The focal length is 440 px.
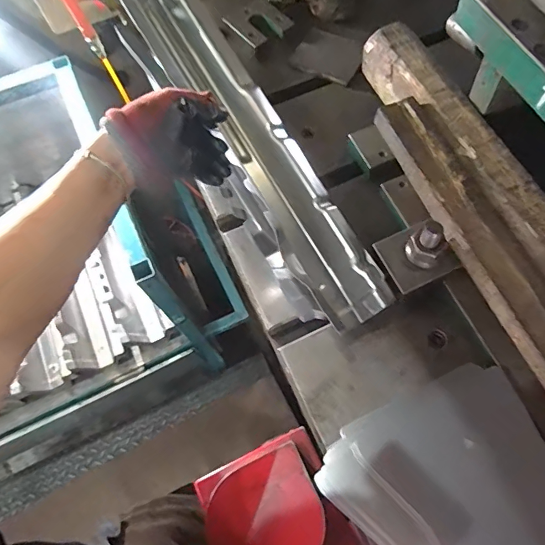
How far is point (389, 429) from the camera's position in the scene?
1.556 feet

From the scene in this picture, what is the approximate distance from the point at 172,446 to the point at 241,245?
79.4 centimetres

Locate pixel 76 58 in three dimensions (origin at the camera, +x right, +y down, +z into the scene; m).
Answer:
(-0.564, -0.618, 1.353)

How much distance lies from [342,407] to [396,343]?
4.40 inches

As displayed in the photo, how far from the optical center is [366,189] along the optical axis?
662 millimetres

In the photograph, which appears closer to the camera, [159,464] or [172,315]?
[172,315]

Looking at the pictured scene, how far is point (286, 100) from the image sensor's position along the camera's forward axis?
78.5cm

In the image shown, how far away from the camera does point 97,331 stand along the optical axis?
118.5 centimetres

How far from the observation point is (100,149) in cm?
44.6

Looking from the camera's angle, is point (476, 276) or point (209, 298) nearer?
point (476, 276)

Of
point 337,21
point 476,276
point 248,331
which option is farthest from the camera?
point 248,331

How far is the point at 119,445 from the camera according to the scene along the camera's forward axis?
1442 mm

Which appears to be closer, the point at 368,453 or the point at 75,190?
the point at 75,190

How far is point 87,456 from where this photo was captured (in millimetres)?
1434

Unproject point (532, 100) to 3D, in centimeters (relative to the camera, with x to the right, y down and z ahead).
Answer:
(30.8, -20.3, 49.8)

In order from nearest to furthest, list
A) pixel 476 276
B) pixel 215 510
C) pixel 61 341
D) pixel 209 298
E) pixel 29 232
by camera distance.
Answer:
pixel 29 232 → pixel 215 510 → pixel 476 276 → pixel 61 341 → pixel 209 298

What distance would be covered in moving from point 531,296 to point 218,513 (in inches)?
16.15

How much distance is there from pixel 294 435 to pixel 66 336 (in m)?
0.804

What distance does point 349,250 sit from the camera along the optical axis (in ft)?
1.745

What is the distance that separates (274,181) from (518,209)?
30.8cm

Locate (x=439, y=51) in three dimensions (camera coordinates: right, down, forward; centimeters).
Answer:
(30.9, -40.8, 79.6)

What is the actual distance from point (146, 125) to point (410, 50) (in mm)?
418

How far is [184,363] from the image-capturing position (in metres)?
1.461
